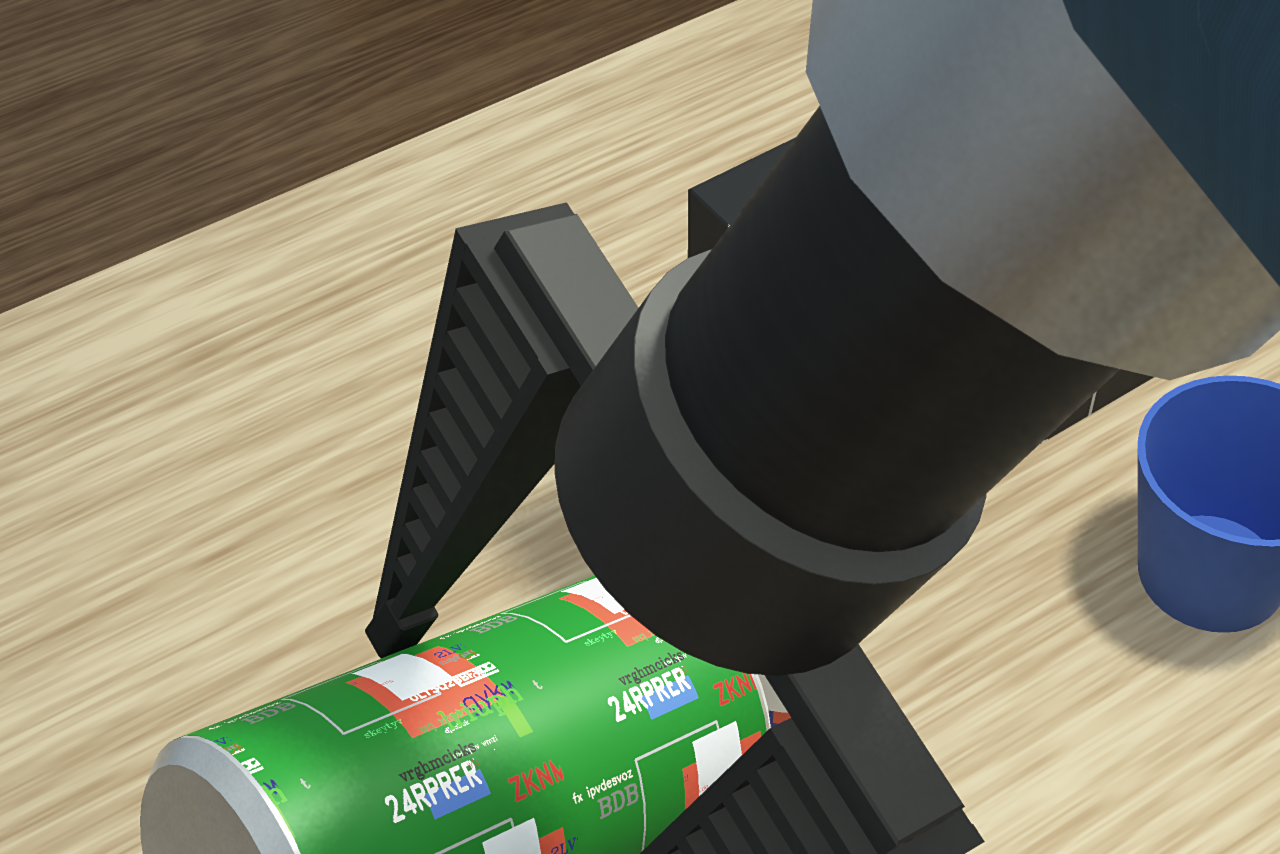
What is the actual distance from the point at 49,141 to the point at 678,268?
225.8 cm

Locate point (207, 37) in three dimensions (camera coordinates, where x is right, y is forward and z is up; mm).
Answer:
(-557, 2552, 501)

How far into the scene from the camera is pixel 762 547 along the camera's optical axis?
0.288 meters

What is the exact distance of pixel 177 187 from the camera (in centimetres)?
236.7

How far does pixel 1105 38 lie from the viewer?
0.670ft

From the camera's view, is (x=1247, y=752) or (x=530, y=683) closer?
(x=530, y=683)

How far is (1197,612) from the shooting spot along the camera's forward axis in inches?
31.74

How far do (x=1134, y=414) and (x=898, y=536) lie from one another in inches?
24.83

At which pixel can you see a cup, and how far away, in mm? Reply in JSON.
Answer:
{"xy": [1221, 488], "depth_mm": 840}

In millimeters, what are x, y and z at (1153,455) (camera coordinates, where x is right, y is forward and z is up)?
(209, 808, -12)

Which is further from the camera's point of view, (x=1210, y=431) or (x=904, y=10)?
(x=1210, y=431)

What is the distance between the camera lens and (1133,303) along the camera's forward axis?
0.760 ft

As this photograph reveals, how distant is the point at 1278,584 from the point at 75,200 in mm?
1854

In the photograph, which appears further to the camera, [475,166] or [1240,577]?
[475,166]

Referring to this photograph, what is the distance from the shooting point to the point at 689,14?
8.418 feet

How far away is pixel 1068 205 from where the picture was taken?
8.81 inches

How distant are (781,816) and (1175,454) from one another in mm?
540

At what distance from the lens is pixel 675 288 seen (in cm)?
31.0
